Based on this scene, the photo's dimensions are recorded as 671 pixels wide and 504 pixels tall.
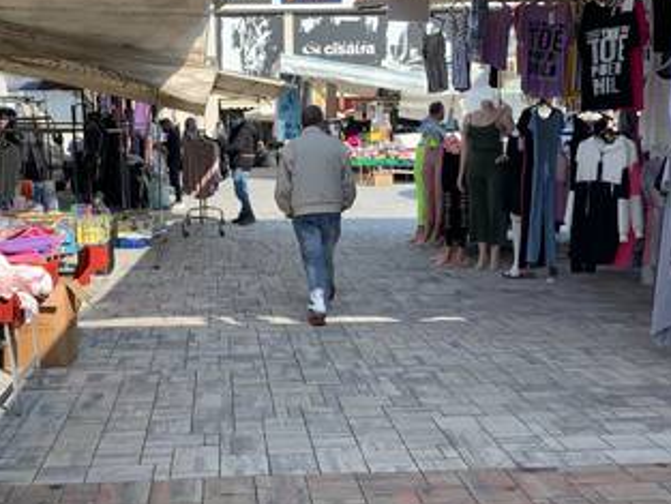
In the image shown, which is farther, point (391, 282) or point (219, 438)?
point (391, 282)

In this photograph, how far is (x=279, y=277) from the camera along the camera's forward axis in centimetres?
1080

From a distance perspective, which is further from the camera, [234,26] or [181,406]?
[234,26]

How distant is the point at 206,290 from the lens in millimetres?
9913

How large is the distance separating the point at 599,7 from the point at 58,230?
4868 mm

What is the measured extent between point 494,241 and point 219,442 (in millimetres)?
6409

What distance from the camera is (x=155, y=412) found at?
563cm

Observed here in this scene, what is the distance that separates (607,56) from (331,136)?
2522 mm

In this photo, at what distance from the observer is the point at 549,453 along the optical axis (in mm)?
4979

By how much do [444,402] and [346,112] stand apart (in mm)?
34272

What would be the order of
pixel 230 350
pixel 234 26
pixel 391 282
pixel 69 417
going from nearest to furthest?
pixel 69 417
pixel 230 350
pixel 391 282
pixel 234 26

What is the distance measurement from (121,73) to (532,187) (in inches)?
243

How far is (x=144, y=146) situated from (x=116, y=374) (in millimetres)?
13541

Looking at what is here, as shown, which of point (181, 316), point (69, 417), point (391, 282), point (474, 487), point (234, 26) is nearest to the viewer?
point (474, 487)

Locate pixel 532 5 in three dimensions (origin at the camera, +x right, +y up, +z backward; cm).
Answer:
(185, 232, -1007)

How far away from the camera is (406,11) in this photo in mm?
11746

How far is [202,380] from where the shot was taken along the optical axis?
20.8 ft

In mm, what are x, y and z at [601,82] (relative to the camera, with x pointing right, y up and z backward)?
(2225, 1421, -9013)

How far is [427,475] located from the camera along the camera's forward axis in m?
4.66

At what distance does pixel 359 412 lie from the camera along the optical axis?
5.65 meters

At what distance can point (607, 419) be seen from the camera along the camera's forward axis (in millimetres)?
5551

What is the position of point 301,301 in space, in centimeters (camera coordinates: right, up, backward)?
(-31, -44, -930)
